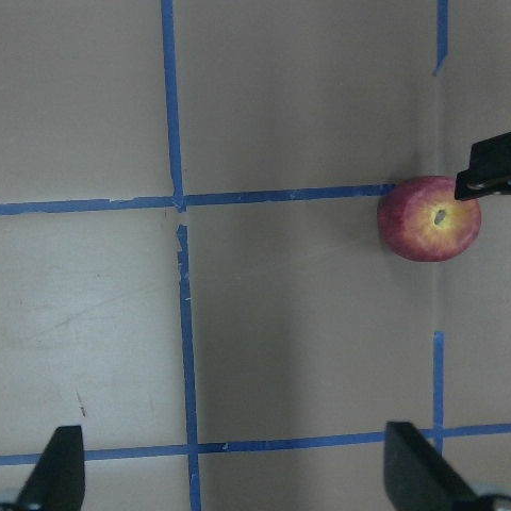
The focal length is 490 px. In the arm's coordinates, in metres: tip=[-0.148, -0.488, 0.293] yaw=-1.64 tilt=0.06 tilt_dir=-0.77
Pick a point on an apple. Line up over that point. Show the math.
Apple: pixel (429, 226)
Going straight down, the gripper lands at: (196, 296)
Offset right in the image: about 0.184 m
Offset up in the image: about 0.062 m
Image right, in the arm's axes = (cos(yaw), sin(yaw)) = (cos(-1.64), sin(-1.64)) = (-0.069, -0.998)
Image up, in the arm's axes = (-sin(yaw), cos(yaw)) = (0.998, -0.069)
Move = offset right * image right + offset up * image up = 0.184 * (-0.069, -0.998) + 0.062 * (0.998, -0.069) = (0.049, -0.188) m
Goal = tip + move = (-0.148, -0.488) + (0.049, -0.188) = (-0.099, -0.676) m
Length of the move = sqrt(0.049^2 + (-0.188)^2) = 0.194 m
Lined up before the move (within 0.02 m)? 0.194 >= 0.02, so no
